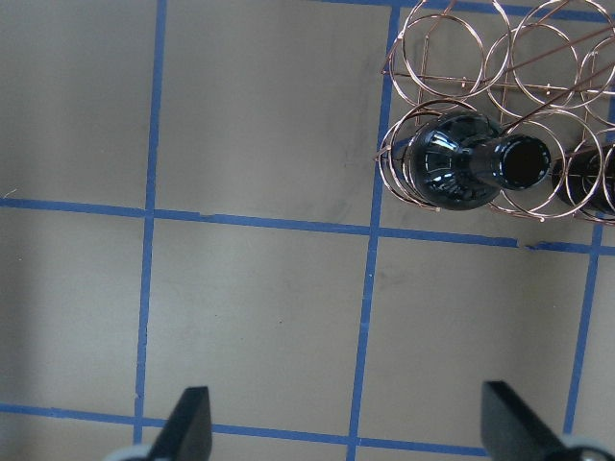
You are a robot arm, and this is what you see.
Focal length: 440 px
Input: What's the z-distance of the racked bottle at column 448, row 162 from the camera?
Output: It's roughly 0.296 metres from the lens.
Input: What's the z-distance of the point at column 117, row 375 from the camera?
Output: It's roughly 0.503 metres from the lens.
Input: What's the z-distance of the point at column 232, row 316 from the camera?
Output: It's roughly 0.493 metres from the lens.
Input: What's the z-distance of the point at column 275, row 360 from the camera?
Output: It's roughly 0.496 metres from the lens.
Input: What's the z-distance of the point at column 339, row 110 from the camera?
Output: It's roughly 0.468 metres from the lens.
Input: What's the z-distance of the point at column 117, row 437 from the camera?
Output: It's roughly 0.510 metres from the lens.
